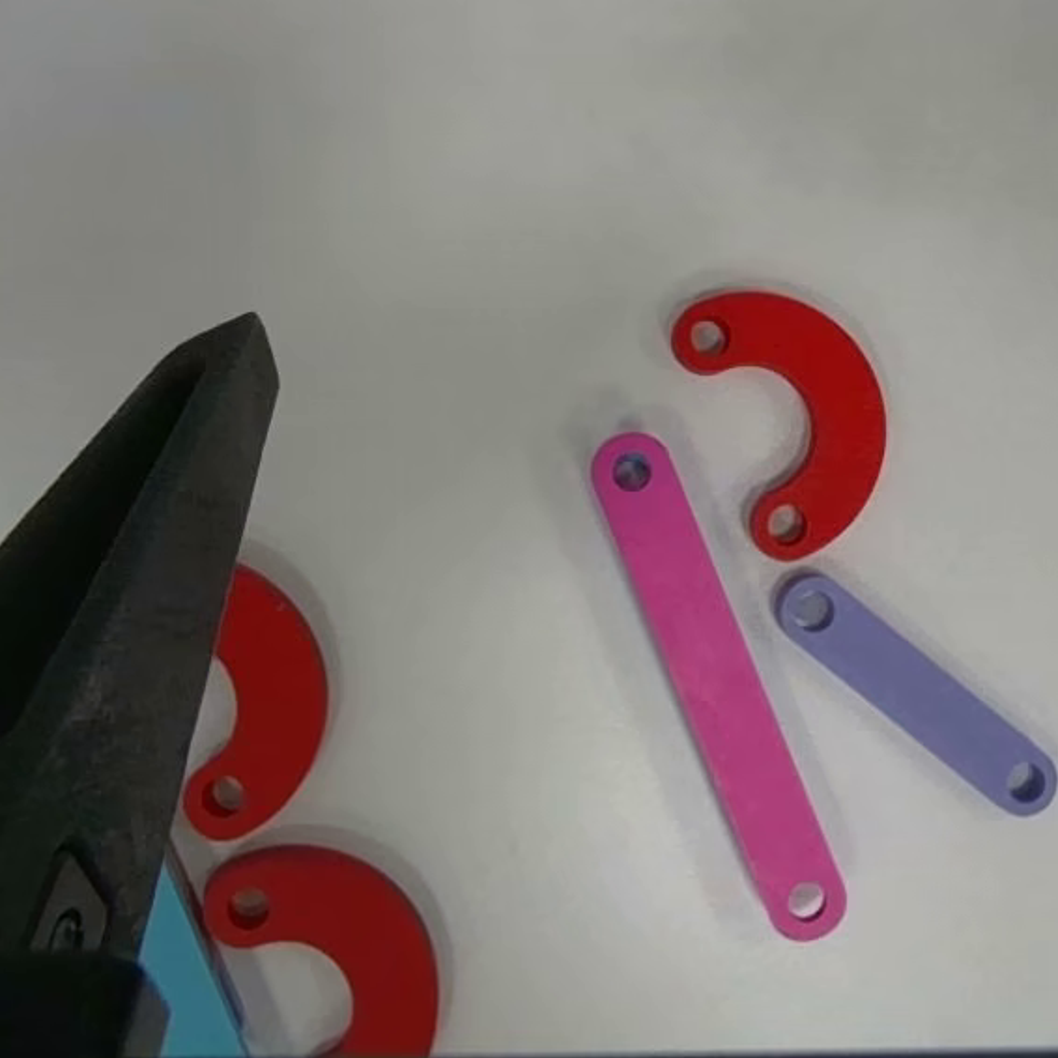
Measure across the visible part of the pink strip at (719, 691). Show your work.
Real span ~ 13.1 cm
Edge pixels: (617, 438), (819, 935)
Apparent span = sqrt((819 - 617)**2 + (935 - 438)**2) = 536 px
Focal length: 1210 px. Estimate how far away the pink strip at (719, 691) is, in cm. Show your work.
Distance from the camera = focal length * real span / apparent span = 1210 * 13.1 / 536 = 29.6 cm
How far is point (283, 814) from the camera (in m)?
0.290
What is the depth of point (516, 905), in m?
0.296
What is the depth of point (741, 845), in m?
0.303
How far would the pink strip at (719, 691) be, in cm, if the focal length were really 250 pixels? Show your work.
Distance from the camera = focal length * real span / apparent span = 250 * 13.1 / 536 = 6.1 cm
